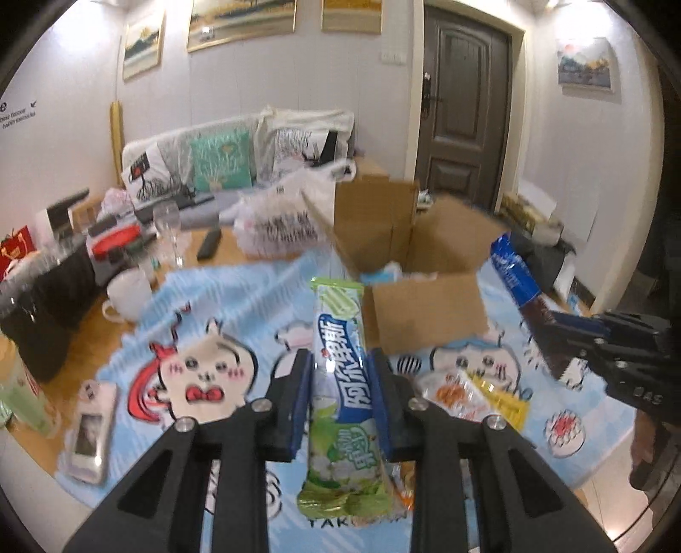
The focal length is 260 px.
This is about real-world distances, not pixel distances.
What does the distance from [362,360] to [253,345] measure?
24.5cm

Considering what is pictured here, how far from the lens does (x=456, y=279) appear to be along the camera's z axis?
26.5 cm

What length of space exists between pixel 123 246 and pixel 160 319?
35.6 cm

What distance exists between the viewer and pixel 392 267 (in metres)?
0.398

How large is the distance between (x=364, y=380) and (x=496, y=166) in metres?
2.481

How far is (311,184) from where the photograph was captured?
448mm

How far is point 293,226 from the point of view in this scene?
46.3cm

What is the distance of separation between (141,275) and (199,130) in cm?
154.5

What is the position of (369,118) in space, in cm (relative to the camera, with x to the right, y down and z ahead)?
(19.8, -114.1, 147.6)

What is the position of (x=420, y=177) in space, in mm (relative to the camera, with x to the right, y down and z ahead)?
(663, -903, 1928)

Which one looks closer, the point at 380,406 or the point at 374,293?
the point at 380,406

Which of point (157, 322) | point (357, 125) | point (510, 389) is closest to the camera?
point (510, 389)

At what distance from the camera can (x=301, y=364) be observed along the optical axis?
0.108 m

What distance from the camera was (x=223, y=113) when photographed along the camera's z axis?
1374 millimetres

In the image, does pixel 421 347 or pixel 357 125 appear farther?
pixel 357 125

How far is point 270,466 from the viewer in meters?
0.197

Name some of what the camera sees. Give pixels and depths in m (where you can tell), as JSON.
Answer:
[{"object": "printed plastic bag", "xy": [281, 226], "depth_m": 0.462}, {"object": "white mug", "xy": [127, 293], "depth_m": 0.307}, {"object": "phone", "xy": [87, 429]}, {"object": "open cardboard box", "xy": [421, 310], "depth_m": 0.248}, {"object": "wine glass", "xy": [168, 229]}]

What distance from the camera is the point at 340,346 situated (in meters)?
0.124
